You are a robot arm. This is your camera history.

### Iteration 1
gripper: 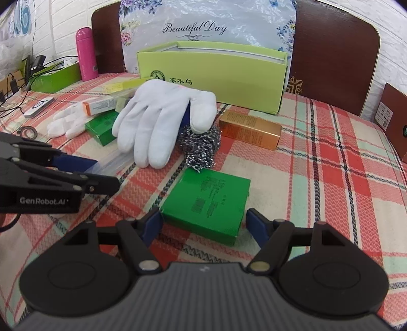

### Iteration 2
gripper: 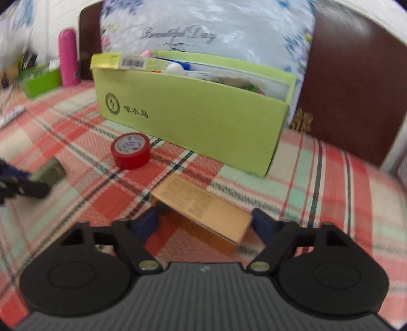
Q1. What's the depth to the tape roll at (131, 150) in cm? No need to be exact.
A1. 20

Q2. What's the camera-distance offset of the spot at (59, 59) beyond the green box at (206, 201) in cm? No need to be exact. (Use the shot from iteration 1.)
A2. 48

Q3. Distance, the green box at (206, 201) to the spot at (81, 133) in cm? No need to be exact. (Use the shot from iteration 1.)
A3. 25

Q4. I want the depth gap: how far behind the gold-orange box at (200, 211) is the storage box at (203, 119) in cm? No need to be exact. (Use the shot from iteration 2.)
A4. 5

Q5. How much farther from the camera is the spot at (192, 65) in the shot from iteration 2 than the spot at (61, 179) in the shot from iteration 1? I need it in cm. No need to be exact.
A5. 21

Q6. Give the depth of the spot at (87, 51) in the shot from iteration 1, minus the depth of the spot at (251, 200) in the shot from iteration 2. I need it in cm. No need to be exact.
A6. 28

